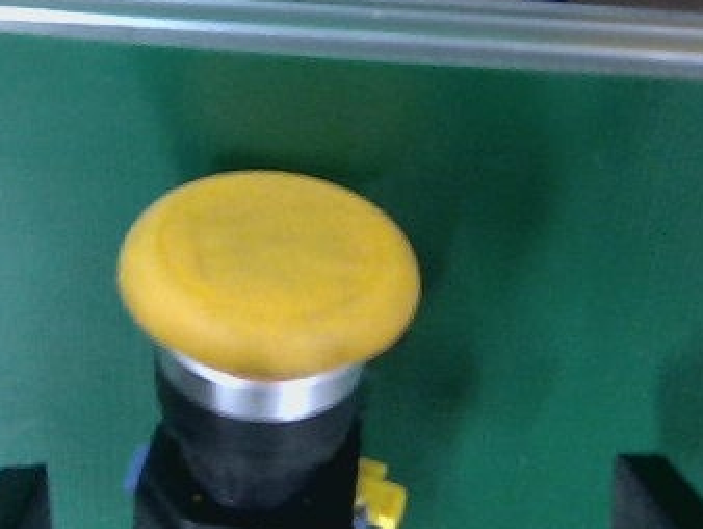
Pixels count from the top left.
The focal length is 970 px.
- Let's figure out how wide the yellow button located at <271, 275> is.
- Approximately 4.2 centimetres.
